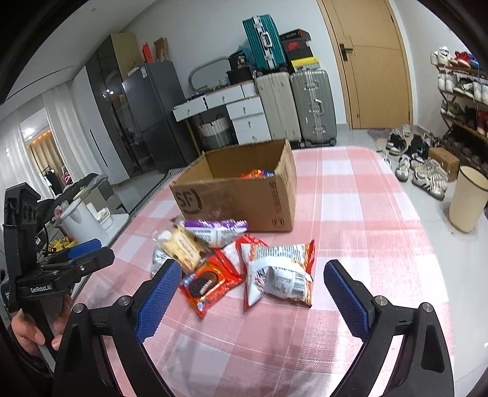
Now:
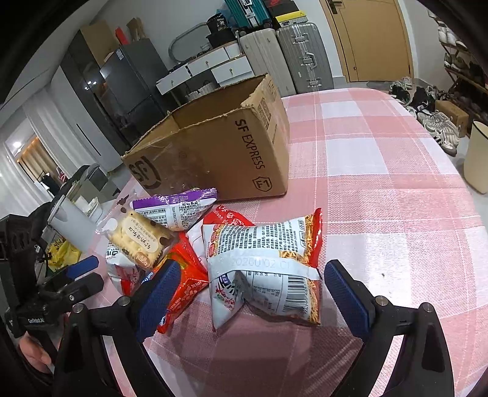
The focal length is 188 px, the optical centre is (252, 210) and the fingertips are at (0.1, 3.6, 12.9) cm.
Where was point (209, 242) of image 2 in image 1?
[249, 253]
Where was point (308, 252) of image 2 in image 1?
[305, 264]
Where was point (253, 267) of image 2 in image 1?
[278, 265]
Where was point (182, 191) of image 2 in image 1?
[219, 219]
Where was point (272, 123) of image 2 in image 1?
[288, 182]
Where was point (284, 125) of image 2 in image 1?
[294, 180]
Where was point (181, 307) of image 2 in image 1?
[216, 298]
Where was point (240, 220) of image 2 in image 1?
[263, 243]
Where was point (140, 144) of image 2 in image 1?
[186, 178]
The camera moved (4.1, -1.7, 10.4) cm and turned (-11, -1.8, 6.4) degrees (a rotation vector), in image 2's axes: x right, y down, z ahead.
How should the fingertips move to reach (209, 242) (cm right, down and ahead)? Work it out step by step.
Match in image 1: (249, 253)
Lens distortion: small
With the camera's turn undone = (249, 253) rotated by (11, 1.8, -6.4) degrees = (258, 216)
Parallax in x = 258 − 209 = 49 px
Pixels from centre = 258 − 252 = 6 px
Depth = (focal length × move right − pixels from centre × move ahead) ÷ parallax = (188 × 4.1 − 6 × 10.4) ÷ 49 = (770.8 − 62.4) ÷ 49 = 708.4 ÷ 49 = 14.5 cm
Right of the camera = (x − centre x) × depth ÷ focal length = (209 − 252) × 14.5 ÷ 188 = -3.3 cm
Down from the camera = (y − centre y) × depth ÷ focal length = (242 − 210) × 14.5 ÷ 188 = 2.5 cm
From the fingertips = (right, down, depth) − fingertips = (-3.3, 2.5, 14.5) − (0.1, 3.6, 12.9) = (-3.4, -1.1, 1.6) cm
Between the fingers? no
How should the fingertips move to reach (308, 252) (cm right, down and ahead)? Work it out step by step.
Match in image 1: (305, 264)
Lens distortion: small
With the camera's turn undone = (305, 264) rotated by (11, 1.8, -6.4) degrees = (313, 221)
Parallax in y = 221 − 252 = -31 px
Pixels from centre = 221 − 210 = 11 px
Depth = (focal length × move down − pixels from centre × move ahead) ÷ parallax = (188 × (-1.7) − 11 × 10.4) ÷ (-31) = (-319.6 − 114.4) ÷ (-31) = -434 ÷ (-31) = 14.0 cm
Right of the camera ≈ 4.4 cm
Down from the camera ≈ 3.3 cm
From the fingertips = (right, down, depth) − fingertips = (4.4, 3.3, 14.0) − (0.1, 3.6, 12.9) = (4.3, -0.3, 1.1) cm
Between the fingers? maybe
